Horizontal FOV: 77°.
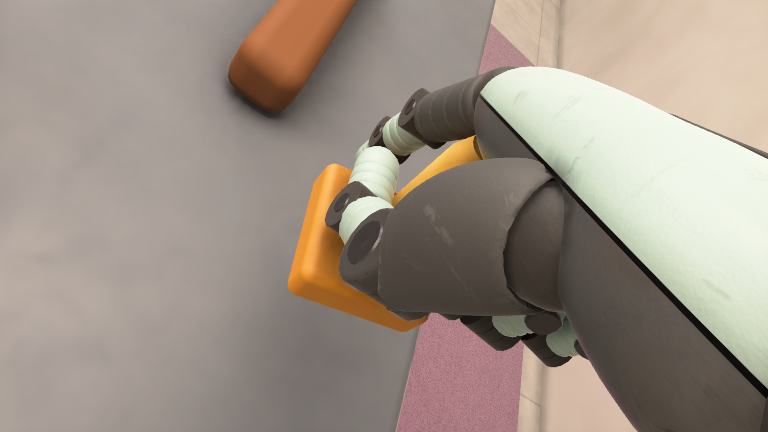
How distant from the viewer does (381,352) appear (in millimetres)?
269

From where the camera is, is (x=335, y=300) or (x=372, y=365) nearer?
(x=335, y=300)

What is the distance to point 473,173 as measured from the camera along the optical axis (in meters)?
0.09

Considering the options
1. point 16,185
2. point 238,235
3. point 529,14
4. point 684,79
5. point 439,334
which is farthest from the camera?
point 529,14

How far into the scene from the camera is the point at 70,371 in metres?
0.18

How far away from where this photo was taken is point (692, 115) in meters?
1.60

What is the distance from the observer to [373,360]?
10.37 inches

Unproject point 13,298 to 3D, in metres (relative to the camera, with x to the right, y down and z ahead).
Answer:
(-0.139, 0.031, 0.181)

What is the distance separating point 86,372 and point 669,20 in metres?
2.41

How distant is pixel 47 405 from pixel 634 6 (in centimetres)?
272.3

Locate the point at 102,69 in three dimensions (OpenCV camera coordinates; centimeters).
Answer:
(-14.0, -7.3, 23.9)

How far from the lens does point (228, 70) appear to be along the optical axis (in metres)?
0.28

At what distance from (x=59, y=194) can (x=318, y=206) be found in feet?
0.40

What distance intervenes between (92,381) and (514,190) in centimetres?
18.4

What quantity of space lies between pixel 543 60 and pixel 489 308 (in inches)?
106.26

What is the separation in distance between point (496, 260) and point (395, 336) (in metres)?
0.21

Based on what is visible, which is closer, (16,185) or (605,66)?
(16,185)

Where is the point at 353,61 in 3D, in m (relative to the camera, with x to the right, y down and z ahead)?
(-0.023, -0.116, 0.359)

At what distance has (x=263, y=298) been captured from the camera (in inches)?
9.45

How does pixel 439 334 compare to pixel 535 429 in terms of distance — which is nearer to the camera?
pixel 439 334

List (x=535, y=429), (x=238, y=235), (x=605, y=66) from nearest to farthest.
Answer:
(x=238, y=235) < (x=535, y=429) < (x=605, y=66)

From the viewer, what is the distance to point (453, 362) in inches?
50.67

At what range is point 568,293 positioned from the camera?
2.66 inches
